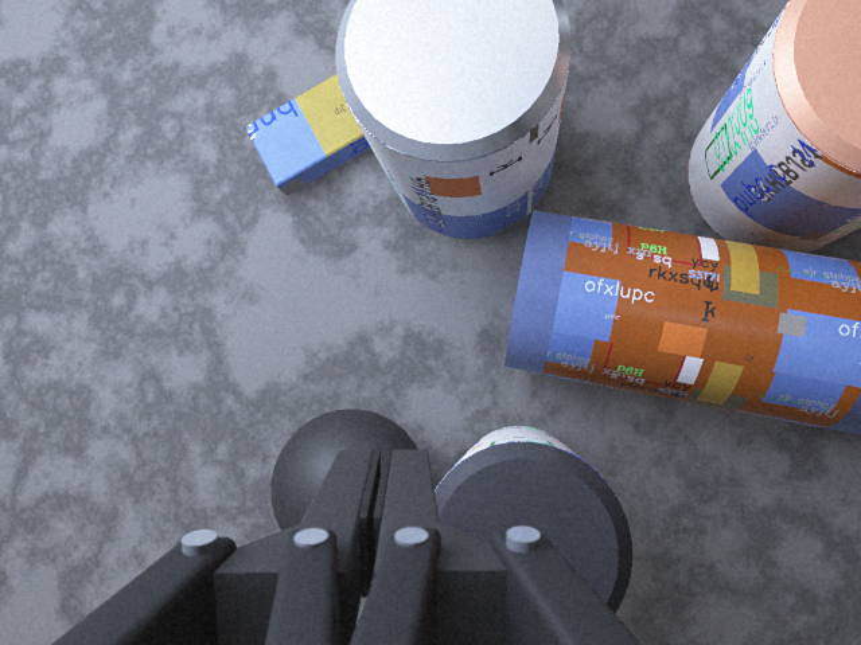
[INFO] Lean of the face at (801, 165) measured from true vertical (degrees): 0°
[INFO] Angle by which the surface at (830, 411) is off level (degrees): 58°
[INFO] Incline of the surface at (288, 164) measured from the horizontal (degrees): 0°
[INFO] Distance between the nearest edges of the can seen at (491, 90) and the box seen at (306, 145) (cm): 0.5 centimetres
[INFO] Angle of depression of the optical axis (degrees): 81°
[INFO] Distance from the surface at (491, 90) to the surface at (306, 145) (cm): 12.9 centimetres
